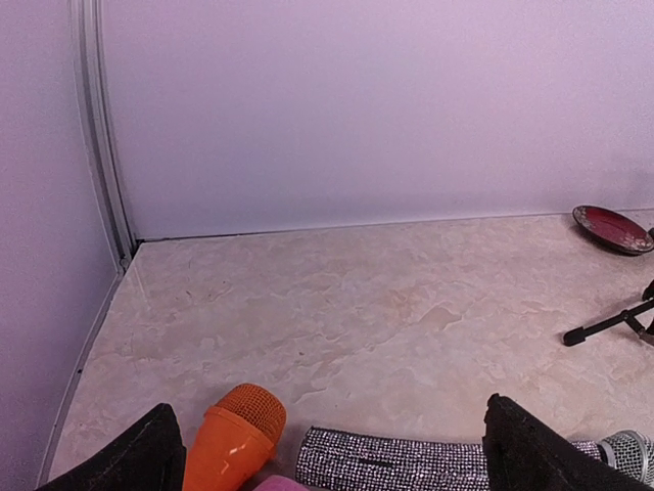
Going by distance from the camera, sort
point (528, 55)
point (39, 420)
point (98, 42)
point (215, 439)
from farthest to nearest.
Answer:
1. point (528, 55)
2. point (98, 42)
3. point (39, 420)
4. point (215, 439)

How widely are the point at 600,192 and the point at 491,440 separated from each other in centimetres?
70.3

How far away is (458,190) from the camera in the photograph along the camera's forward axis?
20.45 inches

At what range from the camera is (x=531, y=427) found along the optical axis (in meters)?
0.07

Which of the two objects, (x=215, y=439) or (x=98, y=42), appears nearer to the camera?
(x=215, y=439)

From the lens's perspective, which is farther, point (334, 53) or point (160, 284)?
point (334, 53)

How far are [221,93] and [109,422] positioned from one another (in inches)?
14.74

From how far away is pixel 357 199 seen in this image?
502mm

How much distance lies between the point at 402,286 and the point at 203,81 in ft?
1.10

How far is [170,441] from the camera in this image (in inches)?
3.46

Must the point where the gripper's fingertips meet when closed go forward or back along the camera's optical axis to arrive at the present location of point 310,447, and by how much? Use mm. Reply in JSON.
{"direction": "forward", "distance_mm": 87}

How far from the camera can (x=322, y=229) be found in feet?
1.57

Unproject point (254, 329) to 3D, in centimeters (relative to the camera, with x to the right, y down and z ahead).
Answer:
(-6.6, 7.5, 31.4)

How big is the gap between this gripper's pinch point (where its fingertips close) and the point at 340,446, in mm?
106

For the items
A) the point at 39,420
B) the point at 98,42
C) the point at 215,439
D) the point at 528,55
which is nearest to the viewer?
the point at 215,439

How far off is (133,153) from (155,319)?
236mm

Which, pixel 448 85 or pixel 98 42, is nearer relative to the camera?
pixel 98 42

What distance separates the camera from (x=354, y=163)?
47.6cm

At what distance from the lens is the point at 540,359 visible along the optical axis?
27.3 cm

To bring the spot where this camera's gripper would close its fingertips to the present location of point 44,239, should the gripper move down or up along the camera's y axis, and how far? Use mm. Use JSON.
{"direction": "up", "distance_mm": 57}

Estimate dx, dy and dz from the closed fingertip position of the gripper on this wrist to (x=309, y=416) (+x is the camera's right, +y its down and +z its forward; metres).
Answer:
(-0.015, 0.070, 0.142)

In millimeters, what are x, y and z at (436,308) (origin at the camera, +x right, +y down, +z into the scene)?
(106, 61, 340)

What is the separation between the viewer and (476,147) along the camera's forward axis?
0.49m

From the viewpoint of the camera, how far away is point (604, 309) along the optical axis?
32.2 centimetres

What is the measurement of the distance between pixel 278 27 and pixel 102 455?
444mm

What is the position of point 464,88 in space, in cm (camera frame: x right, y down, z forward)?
(18.9, -21.9, 44.5)

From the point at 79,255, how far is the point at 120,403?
0.20 metres
